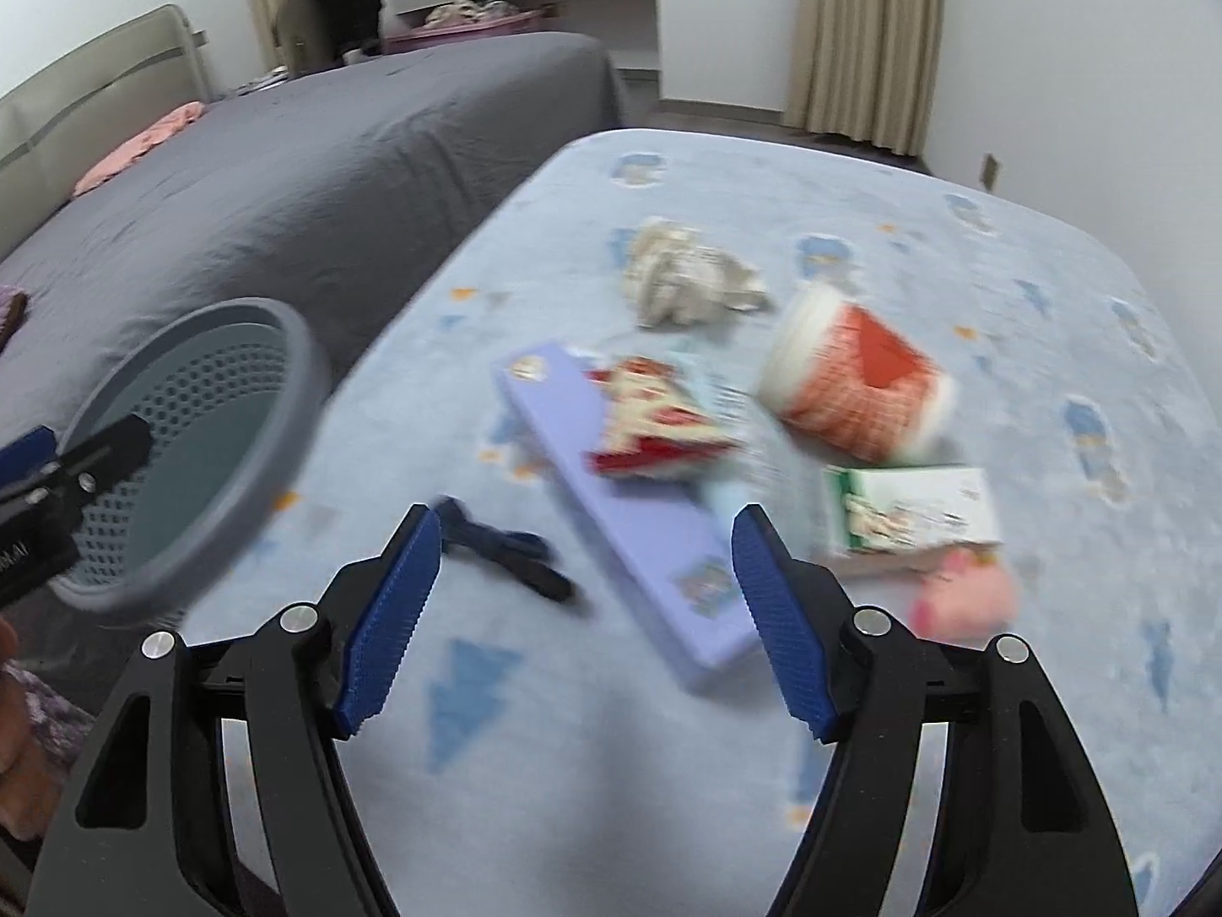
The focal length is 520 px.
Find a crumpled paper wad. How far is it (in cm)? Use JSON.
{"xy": [685, 272], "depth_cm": 27.0}
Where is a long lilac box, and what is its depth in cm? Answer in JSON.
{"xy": [635, 521], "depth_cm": 16.7}
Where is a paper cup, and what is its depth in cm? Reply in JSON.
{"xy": [854, 386], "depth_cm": 19.3}
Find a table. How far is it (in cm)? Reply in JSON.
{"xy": [668, 791], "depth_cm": 13.9}
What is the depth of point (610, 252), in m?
0.358
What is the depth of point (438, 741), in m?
0.154
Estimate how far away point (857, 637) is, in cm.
6.7
